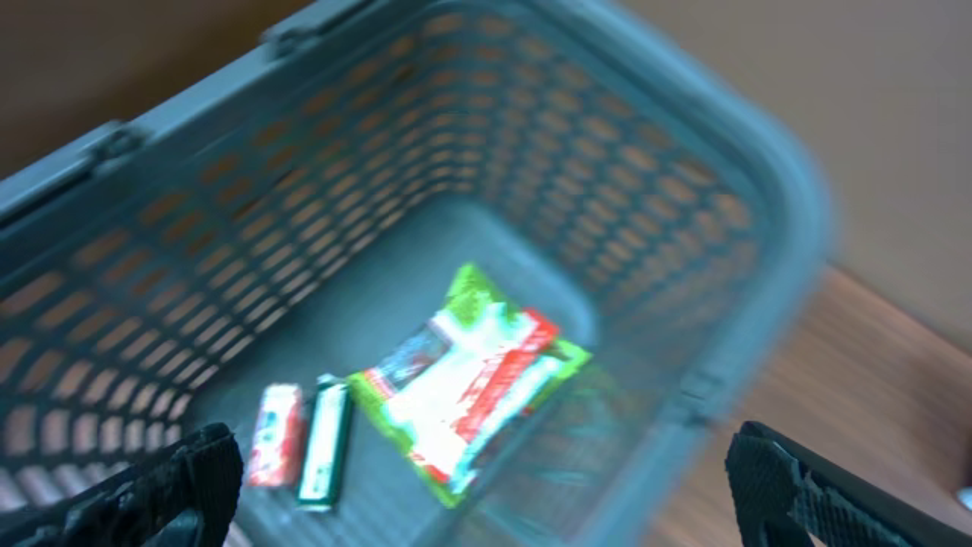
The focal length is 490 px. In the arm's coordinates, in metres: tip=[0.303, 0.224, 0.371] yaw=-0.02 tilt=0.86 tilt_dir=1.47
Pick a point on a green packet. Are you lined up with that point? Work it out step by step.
Green packet: at (477, 321)
Going straight down, the gripper lands at: (443, 476)
Error right in the picture ~ 0.024 m
Error up in the picture ~ 0.130 m
Picture right, in the arm's axes = (cos(yaw), sin(yaw)) = (cos(-0.02), sin(-0.02)) = (1.000, -0.020)
Picture up, in the arm's axes = (-sin(yaw), cos(yaw)) = (0.020, 1.000)
Move = error right * picture right + error up * picture up = 0.024 * (1.000, -0.020) + 0.130 * (0.020, 1.000) = (0.027, 0.130) m
Goal = tip + move = (0.303, 0.224) + (0.027, 0.130) = (0.330, 0.354) m
Length of the move = sqrt(0.027**2 + 0.130**2) = 0.133 m
Lined up (within 0.02 m)? 0.133 >= 0.02, so no
